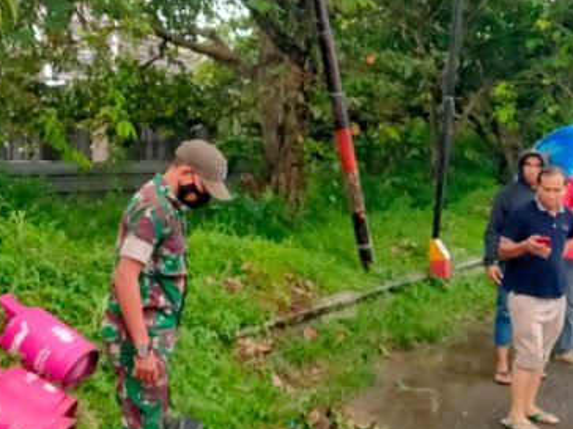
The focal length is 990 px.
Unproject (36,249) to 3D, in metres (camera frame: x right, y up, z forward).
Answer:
(-1.84, -0.26, 7.25)

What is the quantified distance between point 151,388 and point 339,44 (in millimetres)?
9998

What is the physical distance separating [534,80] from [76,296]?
1031 cm

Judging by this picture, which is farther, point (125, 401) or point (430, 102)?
point (430, 102)

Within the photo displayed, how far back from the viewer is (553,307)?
6.17 metres

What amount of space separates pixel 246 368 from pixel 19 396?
8.12 feet

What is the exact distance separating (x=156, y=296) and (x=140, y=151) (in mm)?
11779

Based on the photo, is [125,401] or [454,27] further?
[454,27]

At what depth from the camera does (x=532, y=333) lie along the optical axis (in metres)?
6.12

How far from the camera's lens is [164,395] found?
167 inches

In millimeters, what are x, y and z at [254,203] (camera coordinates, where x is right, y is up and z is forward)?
(-378, 128, 11510)

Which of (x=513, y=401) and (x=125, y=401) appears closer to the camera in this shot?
(x=125, y=401)

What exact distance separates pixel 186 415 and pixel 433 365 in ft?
10.1

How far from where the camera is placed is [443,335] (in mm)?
8997

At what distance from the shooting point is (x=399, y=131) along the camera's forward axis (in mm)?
14968

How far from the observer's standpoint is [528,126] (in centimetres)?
1656

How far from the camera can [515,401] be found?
6.32 metres

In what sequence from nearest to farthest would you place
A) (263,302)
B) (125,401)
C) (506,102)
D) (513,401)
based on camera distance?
(125,401) < (513,401) < (263,302) < (506,102)

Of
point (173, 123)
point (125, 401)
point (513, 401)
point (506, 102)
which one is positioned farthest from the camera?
point (506, 102)

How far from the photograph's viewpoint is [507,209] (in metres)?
7.41

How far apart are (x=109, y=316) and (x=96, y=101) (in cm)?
668

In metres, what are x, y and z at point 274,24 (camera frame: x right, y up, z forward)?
(-0.13, 2.11, 10.94)

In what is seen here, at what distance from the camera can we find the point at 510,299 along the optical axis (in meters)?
6.27
